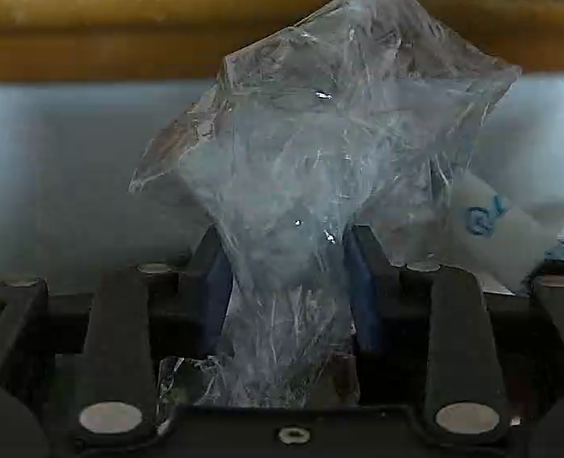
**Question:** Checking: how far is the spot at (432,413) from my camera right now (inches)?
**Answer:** About 2.6 in

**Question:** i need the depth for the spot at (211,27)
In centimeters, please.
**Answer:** About 23.0 cm

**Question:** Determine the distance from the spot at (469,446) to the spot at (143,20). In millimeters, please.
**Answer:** About 201 mm

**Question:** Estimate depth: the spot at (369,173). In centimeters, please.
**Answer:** About 14.7 cm

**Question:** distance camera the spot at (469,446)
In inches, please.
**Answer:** About 2.4 in

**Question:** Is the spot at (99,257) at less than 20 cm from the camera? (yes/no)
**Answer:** No

